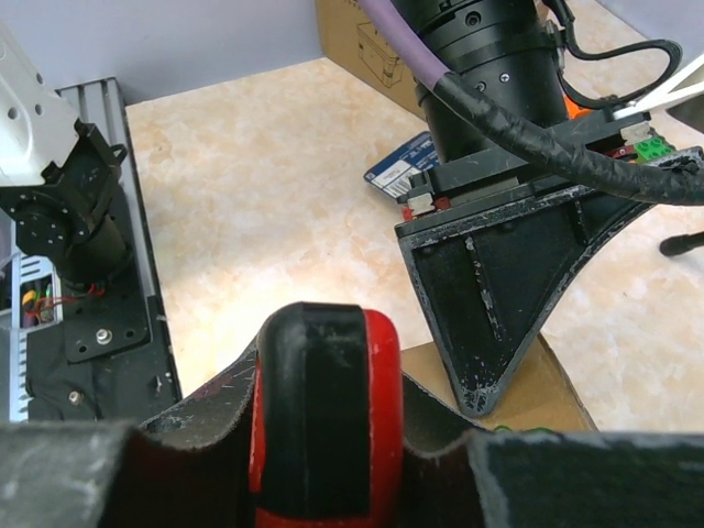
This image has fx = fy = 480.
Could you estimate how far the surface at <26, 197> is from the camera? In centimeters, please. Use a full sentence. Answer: The distance from the camera to the surface at <26, 197> is 32.4 centimeters.
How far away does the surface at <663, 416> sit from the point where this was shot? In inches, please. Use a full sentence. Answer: In camera coordinates, the surface at <663, 416> has a depth of 14.9 inches.
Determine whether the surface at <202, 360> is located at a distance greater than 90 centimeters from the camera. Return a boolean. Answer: False
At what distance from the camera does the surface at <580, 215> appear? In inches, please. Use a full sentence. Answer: The surface at <580, 215> is at a depth of 6.6 inches.
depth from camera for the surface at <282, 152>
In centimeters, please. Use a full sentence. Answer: The surface at <282, 152> appears at a camera distance of 54.6 centimeters.
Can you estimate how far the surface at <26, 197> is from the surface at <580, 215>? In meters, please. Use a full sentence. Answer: A straight line from the surface at <580, 215> to the surface at <26, 197> would be 0.347 meters long.
